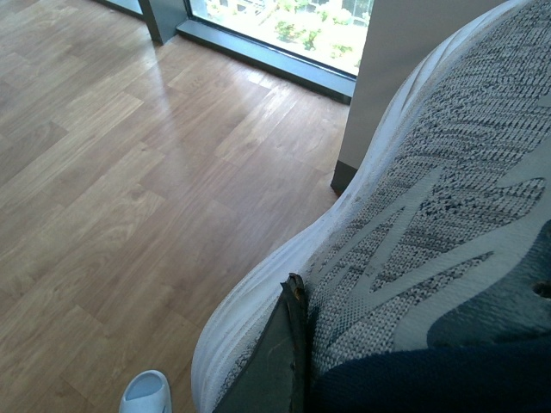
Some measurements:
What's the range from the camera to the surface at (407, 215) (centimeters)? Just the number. 8.5
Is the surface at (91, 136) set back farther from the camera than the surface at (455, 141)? Yep.
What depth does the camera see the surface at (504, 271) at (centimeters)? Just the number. 6.3
